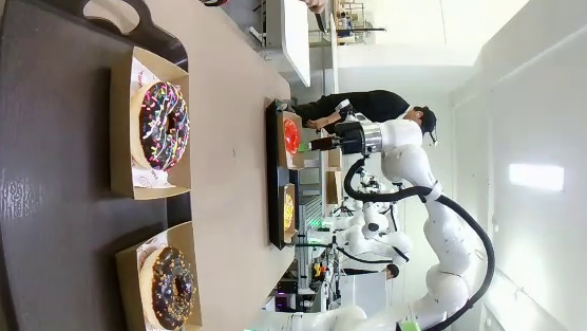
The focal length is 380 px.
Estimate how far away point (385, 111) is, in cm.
272.2
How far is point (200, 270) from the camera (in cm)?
56.4
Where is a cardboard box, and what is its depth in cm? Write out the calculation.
Location: (288, 188)
Endpoints: (287, 184), (287, 242)
Size in pixels = 242 - 184 = 58 px
Actual size: about 16.0 cm
Distance = focal length * actual size / size in pixels = 380 * 16.0 / 58 = 104.8 cm
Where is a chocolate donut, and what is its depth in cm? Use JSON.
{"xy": [164, 114], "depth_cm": 36.9}
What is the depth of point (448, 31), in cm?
391.2
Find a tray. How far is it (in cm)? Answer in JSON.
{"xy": [62, 228], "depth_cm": 27.8}
